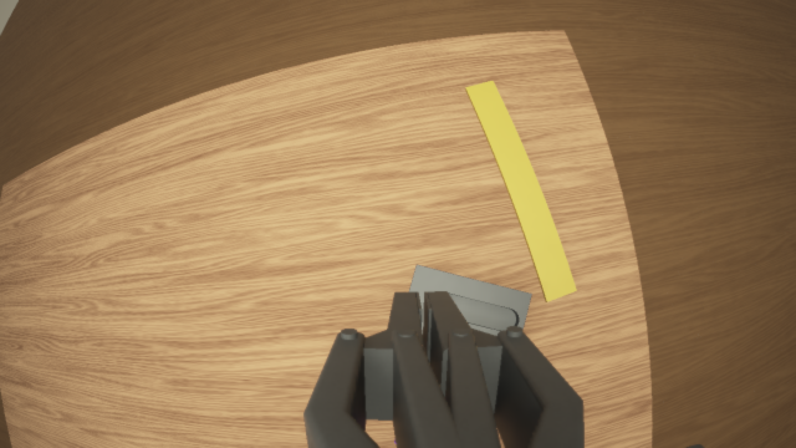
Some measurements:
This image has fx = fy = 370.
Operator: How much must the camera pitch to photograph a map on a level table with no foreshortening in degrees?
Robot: 13°.
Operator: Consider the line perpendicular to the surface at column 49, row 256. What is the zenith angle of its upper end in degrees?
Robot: 0°.
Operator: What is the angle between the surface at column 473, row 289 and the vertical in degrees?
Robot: 90°.
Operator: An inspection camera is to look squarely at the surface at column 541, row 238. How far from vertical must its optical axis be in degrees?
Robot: 0°.
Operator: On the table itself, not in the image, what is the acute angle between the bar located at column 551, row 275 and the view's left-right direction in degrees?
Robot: 73°.
